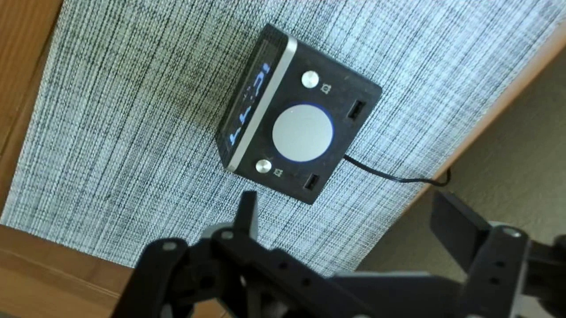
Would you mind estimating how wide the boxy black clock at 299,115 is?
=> 9.3 centimeters.
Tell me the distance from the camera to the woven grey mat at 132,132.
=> 26.6 centimeters.
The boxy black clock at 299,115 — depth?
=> 20.7 centimeters.
